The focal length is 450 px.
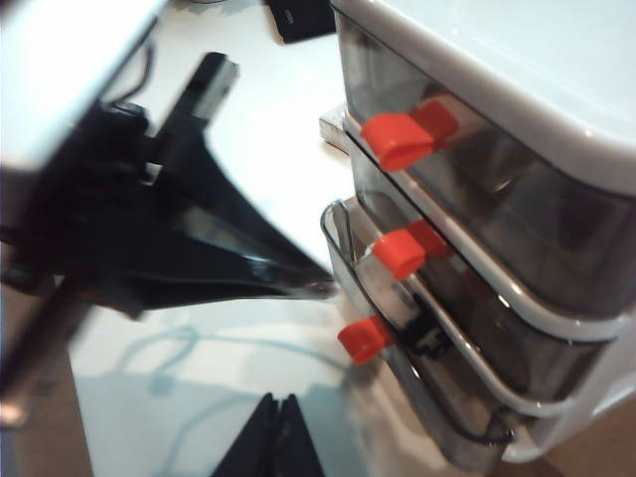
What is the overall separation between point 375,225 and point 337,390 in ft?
0.490

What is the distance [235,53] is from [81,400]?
1.721 feet

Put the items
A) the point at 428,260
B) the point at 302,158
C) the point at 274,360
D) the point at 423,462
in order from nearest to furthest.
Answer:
1. the point at 428,260
2. the point at 423,462
3. the point at 274,360
4. the point at 302,158

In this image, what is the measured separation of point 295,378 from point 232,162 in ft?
0.872

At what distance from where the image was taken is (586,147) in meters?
0.079

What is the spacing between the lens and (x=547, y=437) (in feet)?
0.555

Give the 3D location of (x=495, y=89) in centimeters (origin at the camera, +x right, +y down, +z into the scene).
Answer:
(3.6, -3.1, 9.5)

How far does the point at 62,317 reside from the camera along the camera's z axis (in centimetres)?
16.3

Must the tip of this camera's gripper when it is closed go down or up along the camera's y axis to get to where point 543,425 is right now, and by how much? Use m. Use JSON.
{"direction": "down", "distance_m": 0.032}

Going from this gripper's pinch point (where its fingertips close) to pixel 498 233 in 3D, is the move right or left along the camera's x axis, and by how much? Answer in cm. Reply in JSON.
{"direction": "right", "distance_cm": 5.5}

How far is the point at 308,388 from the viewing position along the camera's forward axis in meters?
0.310

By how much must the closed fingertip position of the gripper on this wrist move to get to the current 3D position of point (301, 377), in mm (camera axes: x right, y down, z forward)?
(-7, 61, 221)

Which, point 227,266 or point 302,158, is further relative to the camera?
point 302,158

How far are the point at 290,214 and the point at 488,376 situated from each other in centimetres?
29.6

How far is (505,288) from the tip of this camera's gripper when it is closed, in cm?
6.7

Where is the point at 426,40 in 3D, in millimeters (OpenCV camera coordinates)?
(25, -48, 112)

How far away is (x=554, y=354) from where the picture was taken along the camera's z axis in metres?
0.124

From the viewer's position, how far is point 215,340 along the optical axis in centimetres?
34.7

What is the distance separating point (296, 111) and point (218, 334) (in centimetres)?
30.1

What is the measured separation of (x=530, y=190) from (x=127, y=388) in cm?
31.8

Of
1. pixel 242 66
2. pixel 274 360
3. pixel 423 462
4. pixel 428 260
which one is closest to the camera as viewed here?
pixel 428 260

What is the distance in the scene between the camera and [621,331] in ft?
0.358

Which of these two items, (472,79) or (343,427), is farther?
(343,427)

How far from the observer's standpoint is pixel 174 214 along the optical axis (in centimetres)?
17.2

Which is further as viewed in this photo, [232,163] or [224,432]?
[232,163]

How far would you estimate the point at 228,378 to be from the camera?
1.062ft

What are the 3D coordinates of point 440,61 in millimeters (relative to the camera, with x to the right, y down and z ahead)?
(28, -42, 108)
